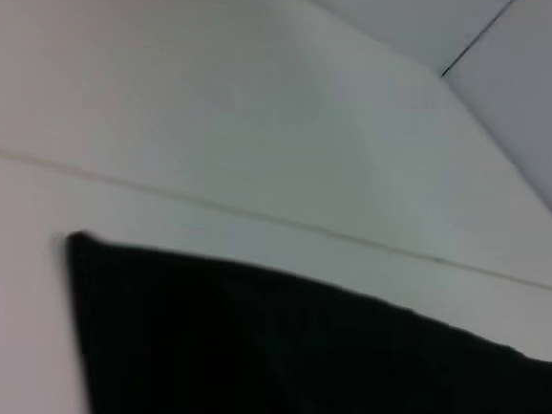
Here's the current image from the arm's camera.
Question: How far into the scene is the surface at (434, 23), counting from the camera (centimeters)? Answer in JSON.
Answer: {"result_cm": 116.3}

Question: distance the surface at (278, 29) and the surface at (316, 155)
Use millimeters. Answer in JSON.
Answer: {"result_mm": 274}

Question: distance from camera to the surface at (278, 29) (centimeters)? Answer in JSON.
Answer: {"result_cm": 78.7}

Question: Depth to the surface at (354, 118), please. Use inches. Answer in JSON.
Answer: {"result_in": 28.7}

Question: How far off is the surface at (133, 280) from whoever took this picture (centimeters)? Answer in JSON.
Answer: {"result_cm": 31.9}

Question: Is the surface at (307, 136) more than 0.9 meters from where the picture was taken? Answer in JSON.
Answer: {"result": false}

